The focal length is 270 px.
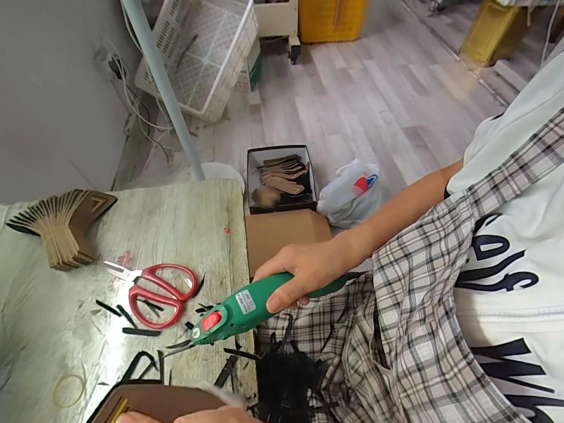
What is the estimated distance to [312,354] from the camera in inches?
16.62

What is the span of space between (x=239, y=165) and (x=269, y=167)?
0.199 m

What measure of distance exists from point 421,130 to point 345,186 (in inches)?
31.91

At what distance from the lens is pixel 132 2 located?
24.48 inches

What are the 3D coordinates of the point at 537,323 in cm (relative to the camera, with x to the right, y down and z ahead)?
(15.7, 6.9, 16.8)

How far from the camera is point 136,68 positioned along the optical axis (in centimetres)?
141.7

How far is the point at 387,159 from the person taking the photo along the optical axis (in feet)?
4.610

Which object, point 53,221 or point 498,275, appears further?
point 53,221

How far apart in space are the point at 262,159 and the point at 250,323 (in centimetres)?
107.3

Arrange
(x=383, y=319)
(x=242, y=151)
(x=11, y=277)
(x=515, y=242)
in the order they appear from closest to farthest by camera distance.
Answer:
(x=515, y=242) → (x=383, y=319) → (x=11, y=277) → (x=242, y=151)

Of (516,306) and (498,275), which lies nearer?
(516,306)

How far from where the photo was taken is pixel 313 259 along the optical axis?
1.050 ft

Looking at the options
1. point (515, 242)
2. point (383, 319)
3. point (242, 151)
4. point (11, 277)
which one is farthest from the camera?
point (242, 151)

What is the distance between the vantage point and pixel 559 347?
0.151 m

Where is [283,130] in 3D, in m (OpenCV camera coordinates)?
(0.008, -0.443, 1.491)

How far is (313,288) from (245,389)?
177 millimetres

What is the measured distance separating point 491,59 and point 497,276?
8.282 ft

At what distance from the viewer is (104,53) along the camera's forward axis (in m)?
1.198

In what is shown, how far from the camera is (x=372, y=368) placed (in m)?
0.324

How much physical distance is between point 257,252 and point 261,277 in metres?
0.744

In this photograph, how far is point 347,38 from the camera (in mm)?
2394

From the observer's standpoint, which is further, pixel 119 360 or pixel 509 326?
pixel 119 360

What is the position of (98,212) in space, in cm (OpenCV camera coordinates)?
(-35.8, 0.2, 53.0)
